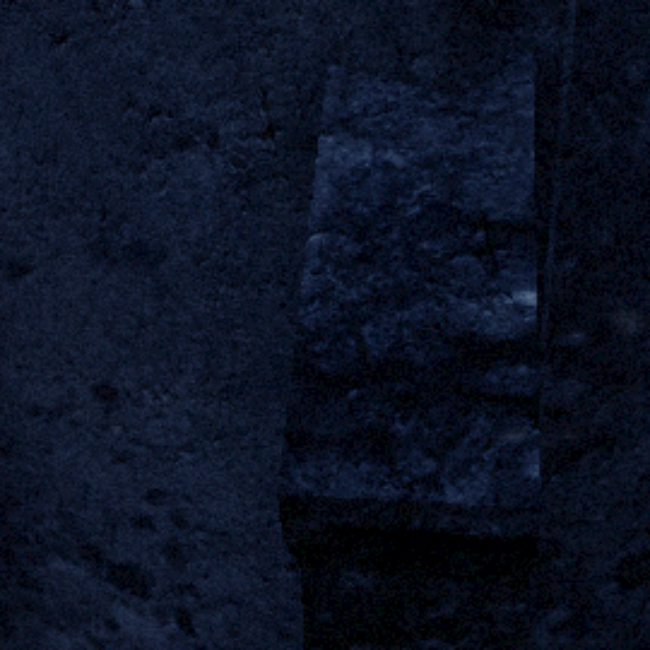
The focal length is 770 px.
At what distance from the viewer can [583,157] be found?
288 centimetres

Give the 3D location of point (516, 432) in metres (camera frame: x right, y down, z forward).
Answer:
(0.50, 0.29, 1.98)

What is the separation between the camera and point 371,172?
2573 mm

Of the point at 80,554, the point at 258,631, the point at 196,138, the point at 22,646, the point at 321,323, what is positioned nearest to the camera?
the point at 321,323

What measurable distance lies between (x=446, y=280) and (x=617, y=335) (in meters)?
1.13

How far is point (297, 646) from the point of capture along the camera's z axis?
341cm

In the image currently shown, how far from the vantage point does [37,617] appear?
433 centimetres

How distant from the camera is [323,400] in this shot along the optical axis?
7.00 ft

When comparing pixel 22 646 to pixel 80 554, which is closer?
pixel 80 554

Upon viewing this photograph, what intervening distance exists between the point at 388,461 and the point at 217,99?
5.61 feet

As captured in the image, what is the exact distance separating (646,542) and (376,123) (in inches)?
84.6

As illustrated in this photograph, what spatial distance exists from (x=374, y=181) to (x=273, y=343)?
894 mm

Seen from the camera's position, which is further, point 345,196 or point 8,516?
point 8,516

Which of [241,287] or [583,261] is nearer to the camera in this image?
[583,261]

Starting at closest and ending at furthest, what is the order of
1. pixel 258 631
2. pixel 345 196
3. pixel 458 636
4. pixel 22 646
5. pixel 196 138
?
pixel 458 636
pixel 345 196
pixel 196 138
pixel 258 631
pixel 22 646

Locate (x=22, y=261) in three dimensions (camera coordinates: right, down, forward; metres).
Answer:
(-1.41, -0.26, 3.79)

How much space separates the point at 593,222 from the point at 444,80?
758 mm

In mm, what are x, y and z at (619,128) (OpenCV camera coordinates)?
(1044, -656, 2913)

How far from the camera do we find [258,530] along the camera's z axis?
134 inches

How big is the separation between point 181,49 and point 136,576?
2431 millimetres

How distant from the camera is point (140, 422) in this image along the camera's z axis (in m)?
3.62

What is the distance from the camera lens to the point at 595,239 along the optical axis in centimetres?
295

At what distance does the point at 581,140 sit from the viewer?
9.40 ft
